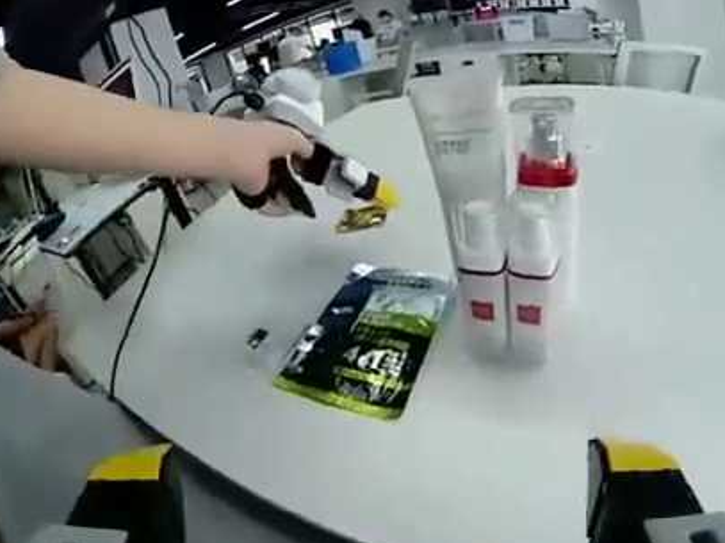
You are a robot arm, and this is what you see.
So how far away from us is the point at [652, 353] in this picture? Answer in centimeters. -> 20.8 cm
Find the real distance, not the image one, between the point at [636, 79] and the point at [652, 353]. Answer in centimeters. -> 110.0 cm
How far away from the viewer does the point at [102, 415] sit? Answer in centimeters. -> 30.0 cm
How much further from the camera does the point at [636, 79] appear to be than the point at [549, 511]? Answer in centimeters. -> 65.8 cm
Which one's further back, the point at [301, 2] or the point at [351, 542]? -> The point at [301, 2]
